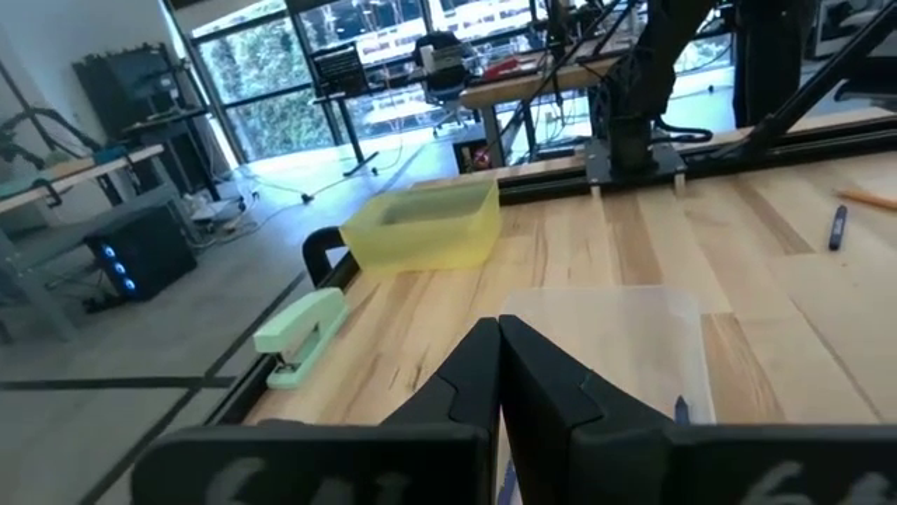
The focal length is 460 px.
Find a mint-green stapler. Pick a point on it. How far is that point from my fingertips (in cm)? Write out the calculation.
Where the fingertips would meet: pixel (495, 336), depth ≈ 11.0 cm
Mint-green stapler: pixel (295, 335), depth ≈ 41.8 cm
Forward = object depth - fingertip depth = 41.8 - 11.0 = 30.8 cm
Right of the fingertips ≈ -15.6 cm
Down from the fingertips ≈ 5.4 cm
Straight-line distance = √(forward² + right² + down²) = √(30.8² + (-15.6)² + 5.4²) = 34.9 cm
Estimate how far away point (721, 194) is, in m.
0.54
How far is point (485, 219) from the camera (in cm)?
53.4
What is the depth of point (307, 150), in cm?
478.8
